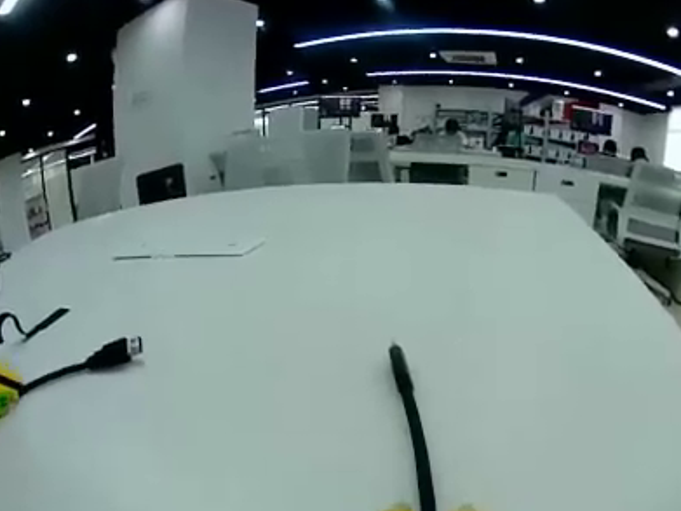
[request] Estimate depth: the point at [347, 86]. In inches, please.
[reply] 251.6 inches
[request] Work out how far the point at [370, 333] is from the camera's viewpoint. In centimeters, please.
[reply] 23.4 centimeters
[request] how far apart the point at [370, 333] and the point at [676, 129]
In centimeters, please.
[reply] 708.5 centimeters
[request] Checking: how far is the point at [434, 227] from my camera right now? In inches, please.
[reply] 19.1 inches
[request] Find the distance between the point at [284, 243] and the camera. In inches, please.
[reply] 18.2 inches
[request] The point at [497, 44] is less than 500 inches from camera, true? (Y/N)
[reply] Y
